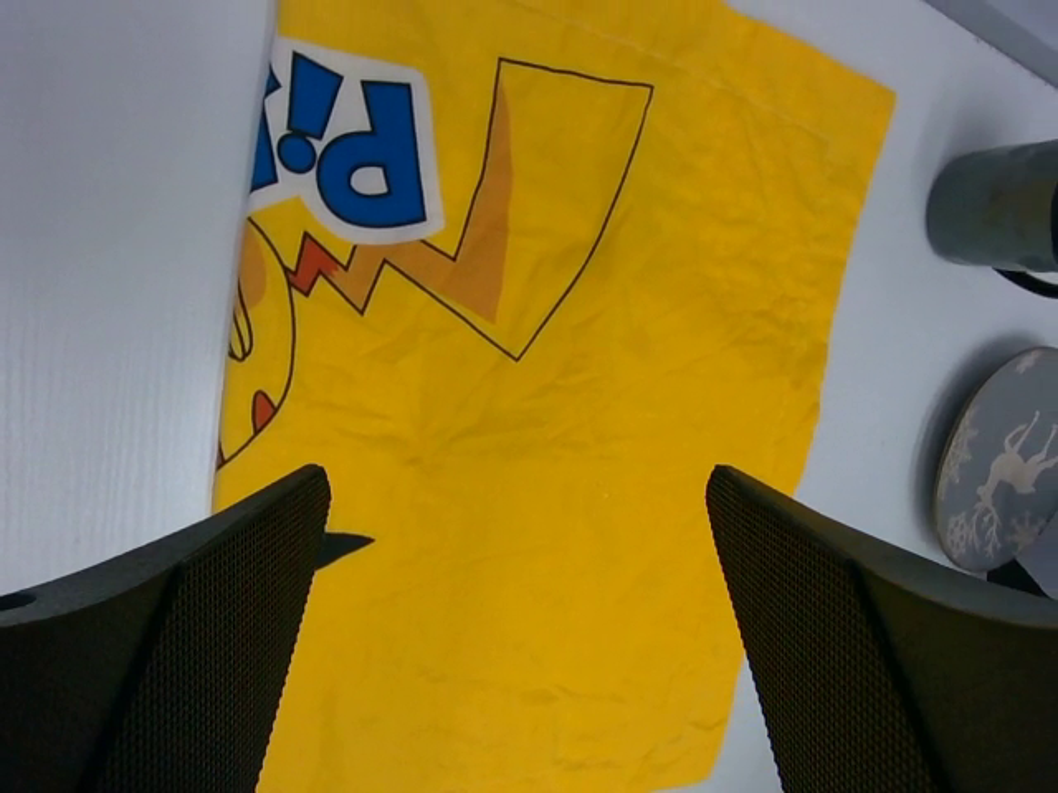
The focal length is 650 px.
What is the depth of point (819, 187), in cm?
42.6
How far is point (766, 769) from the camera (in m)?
0.561
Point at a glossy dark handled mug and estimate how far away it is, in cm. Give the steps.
Position in the image: (989, 213)
Opposite edges: (991, 151), (991, 266)
Size in pixels = 266 - 151 = 115 px
Real size ≈ 8.0 cm
Distance = focal length × real size / size in pixels = 650 × 8.0 / 115 = 45.2 cm
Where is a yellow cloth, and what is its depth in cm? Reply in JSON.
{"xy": [519, 397], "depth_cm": 36.8}
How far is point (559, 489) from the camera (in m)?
0.394
